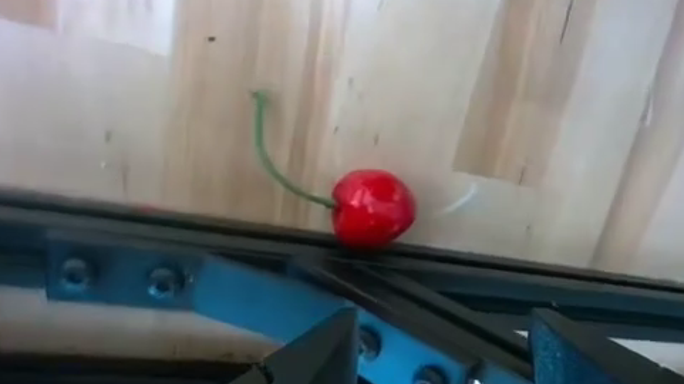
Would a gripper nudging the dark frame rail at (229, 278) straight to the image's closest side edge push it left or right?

left

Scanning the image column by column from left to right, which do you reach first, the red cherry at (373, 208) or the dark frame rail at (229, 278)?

the dark frame rail

